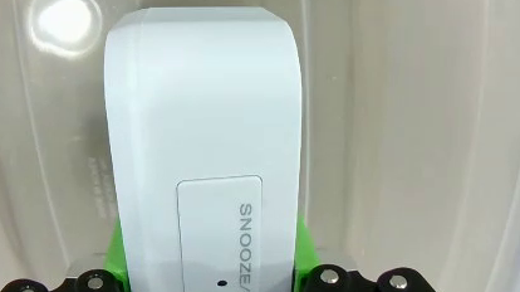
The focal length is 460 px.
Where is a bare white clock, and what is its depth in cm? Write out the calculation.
Location: (204, 188)
Edge pixels: (117, 193), (297, 189)
Span in the image = √((297 - 117)² + (193 - 189)²) = 180 px
True span ≈ 4.6 cm
Distance = focal length · true span / span in the image = 460 · 4.6 / 180 = 11.8 cm
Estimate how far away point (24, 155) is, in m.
0.189
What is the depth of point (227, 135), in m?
0.110
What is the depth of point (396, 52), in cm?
18.5
